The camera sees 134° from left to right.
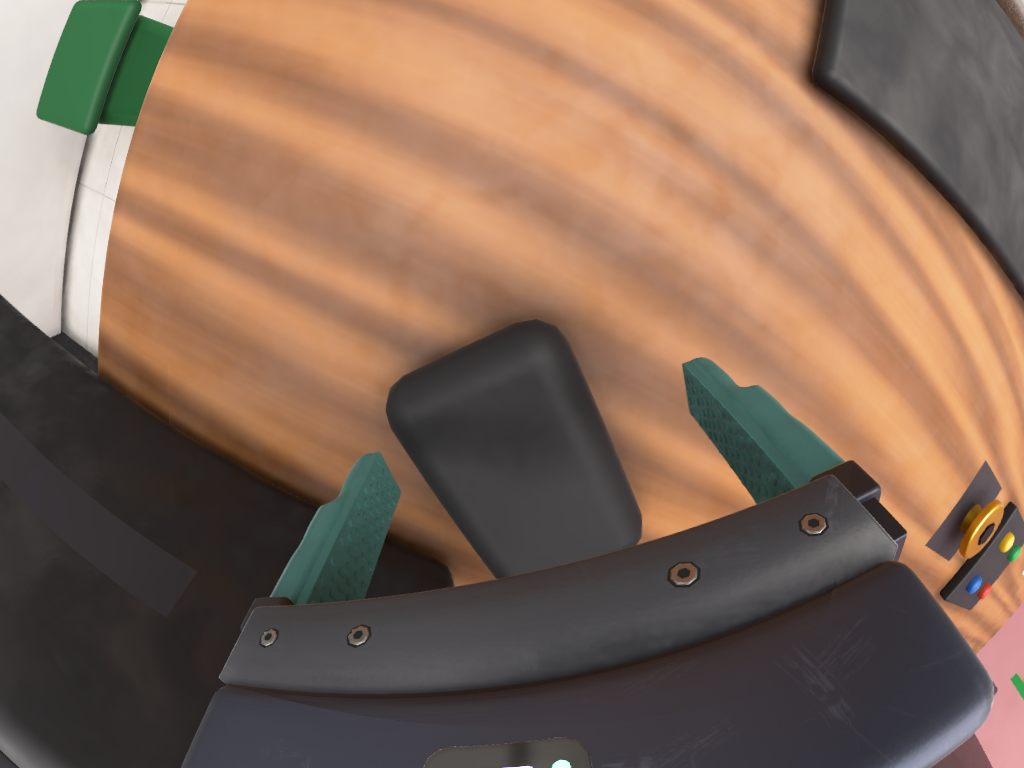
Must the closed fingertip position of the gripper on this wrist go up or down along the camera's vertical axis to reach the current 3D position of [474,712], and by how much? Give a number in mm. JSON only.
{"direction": "down", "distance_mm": 22}

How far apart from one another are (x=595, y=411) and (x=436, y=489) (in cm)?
8.2

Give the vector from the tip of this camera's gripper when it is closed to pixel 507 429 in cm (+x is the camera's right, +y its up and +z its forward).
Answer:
(-0.9, -0.2, 3.0)

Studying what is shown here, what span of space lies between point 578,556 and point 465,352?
118mm

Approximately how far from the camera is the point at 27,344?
16.7 cm

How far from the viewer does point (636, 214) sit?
0.591 feet

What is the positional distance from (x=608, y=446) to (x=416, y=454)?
3.41 inches

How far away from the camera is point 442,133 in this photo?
16.7 cm

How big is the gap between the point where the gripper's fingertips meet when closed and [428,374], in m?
0.057

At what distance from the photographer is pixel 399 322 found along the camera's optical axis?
20.0cm

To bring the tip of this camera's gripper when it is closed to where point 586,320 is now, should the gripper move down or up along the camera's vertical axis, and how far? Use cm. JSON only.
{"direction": "up", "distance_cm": 4.7}

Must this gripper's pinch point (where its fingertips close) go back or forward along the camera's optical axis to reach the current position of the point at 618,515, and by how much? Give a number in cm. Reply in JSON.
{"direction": "forward", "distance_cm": 5.0}

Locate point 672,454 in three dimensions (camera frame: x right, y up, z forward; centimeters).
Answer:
(8.8, -3.9, 22.7)

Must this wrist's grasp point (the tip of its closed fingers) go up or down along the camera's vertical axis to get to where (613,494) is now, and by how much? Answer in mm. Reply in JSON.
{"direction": "down", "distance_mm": 35}

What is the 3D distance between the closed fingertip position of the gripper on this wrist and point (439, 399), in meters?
0.047

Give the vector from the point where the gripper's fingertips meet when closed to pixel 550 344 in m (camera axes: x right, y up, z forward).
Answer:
(0.008, 0.033, 0.022)

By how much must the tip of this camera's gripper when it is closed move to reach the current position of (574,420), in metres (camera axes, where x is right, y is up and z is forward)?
(0.019, 0.002, 0.030)

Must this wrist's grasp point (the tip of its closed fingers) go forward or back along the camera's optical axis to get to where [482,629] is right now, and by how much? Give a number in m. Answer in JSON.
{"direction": "back", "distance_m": 0.096}

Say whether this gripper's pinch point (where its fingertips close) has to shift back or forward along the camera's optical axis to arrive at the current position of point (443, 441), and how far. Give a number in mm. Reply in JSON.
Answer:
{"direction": "forward", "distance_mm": 33}

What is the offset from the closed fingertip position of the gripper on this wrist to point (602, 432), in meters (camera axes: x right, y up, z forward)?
(0.033, -0.004, 0.040)
